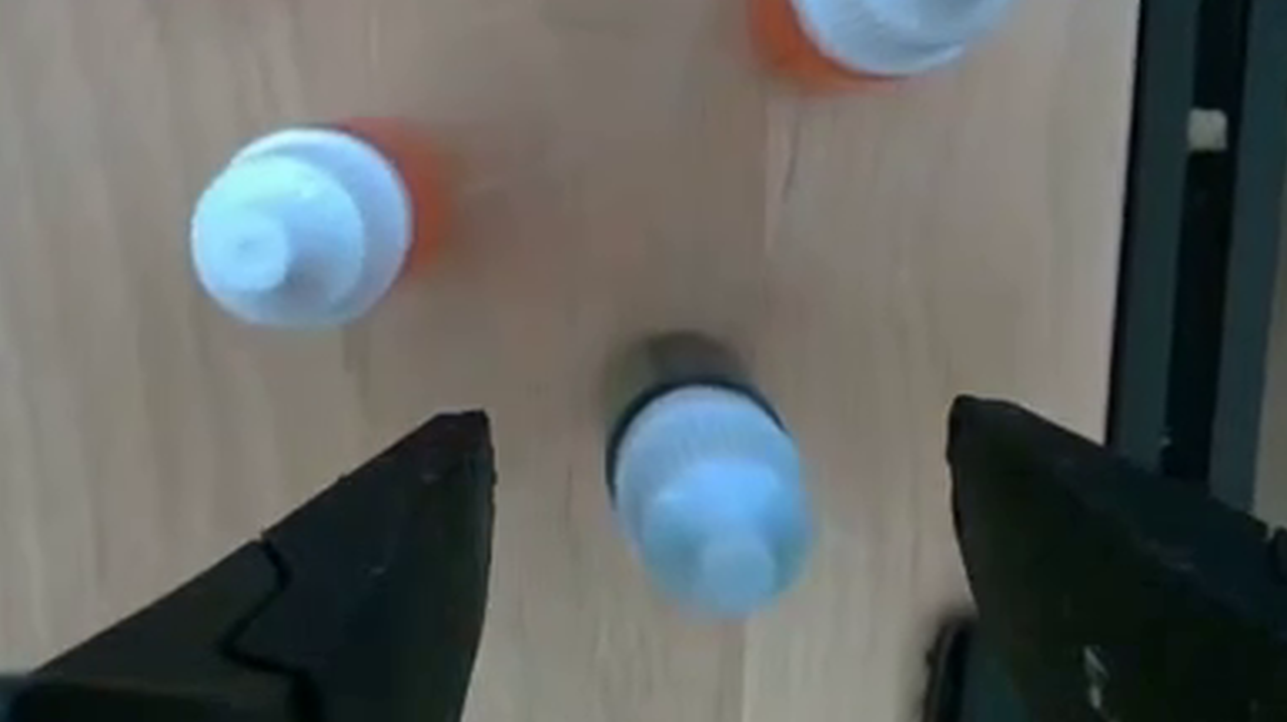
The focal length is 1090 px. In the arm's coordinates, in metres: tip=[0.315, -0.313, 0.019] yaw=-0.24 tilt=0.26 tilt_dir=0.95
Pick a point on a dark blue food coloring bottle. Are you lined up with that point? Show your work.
Dark blue food coloring bottle: pixel (707, 493)
Where the gripper would land: (713, 435)
Offset right in the picture: about -0.003 m
Offset up in the picture: about -0.001 m
Picture right, in the arm's axes = (cos(yaw), sin(yaw)) = (cos(-0.24), sin(-0.24)) = (0.971, -0.238)
Picture up, in the arm's axes = (-sin(yaw), cos(yaw)) = (0.238, 0.971)
Move = offset right * picture right + offset up * picture up = -0.003 * (0.971, -0.238) + (-0.001) * (0.238, 0.971) = (-0.003, 0.000) m
Target = tip + move = (0.315, -0.313) + (-0.003, 0.000) = (0.312, -0.313) m
Distance to move = sqrt((-0.003)^2 + 0.000^2) = 0.003 m
Lined up (within 0.02 m)? 0.003 < 0.02, so yes
